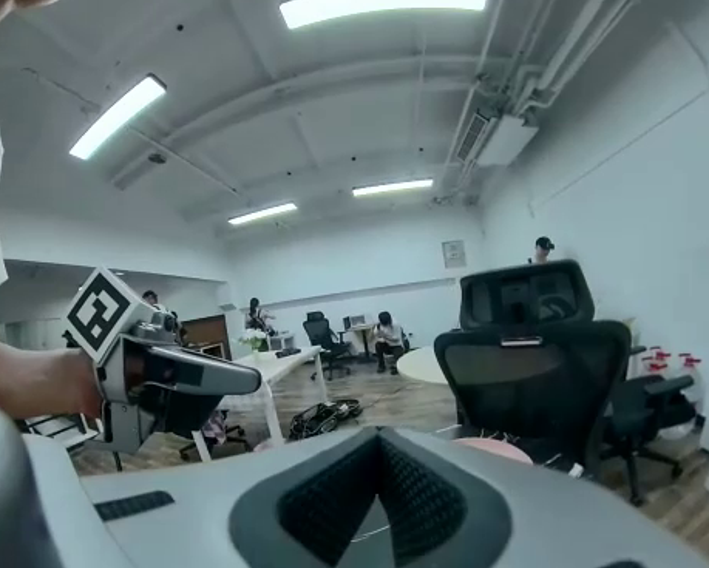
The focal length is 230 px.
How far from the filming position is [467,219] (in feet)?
14.555

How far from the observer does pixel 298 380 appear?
3768mm

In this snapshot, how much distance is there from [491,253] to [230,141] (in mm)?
4596

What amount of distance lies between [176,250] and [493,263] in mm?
5878

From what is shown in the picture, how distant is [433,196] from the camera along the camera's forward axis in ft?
14.388

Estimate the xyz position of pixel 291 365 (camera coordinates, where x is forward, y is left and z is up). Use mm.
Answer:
(1711, 498, -614)

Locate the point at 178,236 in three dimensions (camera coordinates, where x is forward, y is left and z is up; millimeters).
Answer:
(3895, 3280, 950)

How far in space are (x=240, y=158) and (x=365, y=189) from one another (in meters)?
1.869

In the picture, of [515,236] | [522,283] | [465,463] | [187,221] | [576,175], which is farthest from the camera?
[187,221]

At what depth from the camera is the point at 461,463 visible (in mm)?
60

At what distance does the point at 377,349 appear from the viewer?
3626 millimetres

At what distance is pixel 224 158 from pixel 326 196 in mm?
1843

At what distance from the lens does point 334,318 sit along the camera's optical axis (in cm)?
470.8

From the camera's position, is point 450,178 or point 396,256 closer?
point 450,178

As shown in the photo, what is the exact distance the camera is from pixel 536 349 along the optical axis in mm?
420

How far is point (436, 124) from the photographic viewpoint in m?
2.785

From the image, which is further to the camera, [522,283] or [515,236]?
[515,236]

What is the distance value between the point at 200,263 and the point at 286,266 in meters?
1.778

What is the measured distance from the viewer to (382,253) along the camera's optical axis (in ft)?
15.181

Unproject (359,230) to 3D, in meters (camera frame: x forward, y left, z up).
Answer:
(4.710, -0.086, 1.077)

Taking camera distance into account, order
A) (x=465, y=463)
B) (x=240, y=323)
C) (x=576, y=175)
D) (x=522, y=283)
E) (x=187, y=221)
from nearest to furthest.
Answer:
(x=465, y=463), (x=522, y=283), (x=576, y=175), (x=187, y=221), (x=240, y=323)

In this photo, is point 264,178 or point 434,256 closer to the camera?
point 264,178

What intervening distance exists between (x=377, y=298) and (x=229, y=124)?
3.658m
